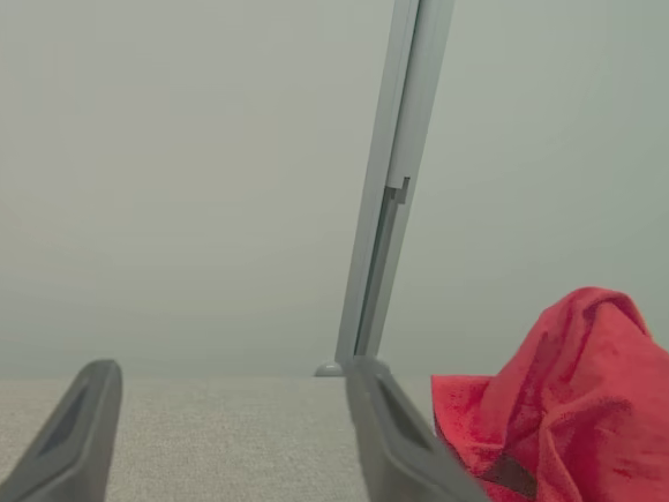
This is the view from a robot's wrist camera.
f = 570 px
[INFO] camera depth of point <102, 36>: 569 mm
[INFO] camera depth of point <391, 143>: 733 mm
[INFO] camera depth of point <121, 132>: 602 mm
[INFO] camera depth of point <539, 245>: 841 mm
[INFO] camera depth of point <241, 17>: 618 mm
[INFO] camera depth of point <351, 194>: 726 mm
